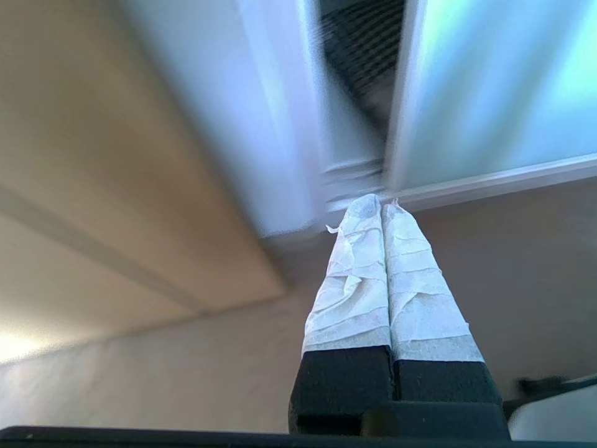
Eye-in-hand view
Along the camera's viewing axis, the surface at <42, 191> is 363 mm out.
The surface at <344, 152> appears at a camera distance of 883 mm.
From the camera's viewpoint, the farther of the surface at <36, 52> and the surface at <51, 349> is the surface at <51, 349>.
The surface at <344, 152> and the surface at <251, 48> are 499 mm apart.
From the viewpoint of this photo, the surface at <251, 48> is 406 mm away.
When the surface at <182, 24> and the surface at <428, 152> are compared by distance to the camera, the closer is the surface at <182, 24>.
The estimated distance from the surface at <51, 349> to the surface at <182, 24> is 719 mm.
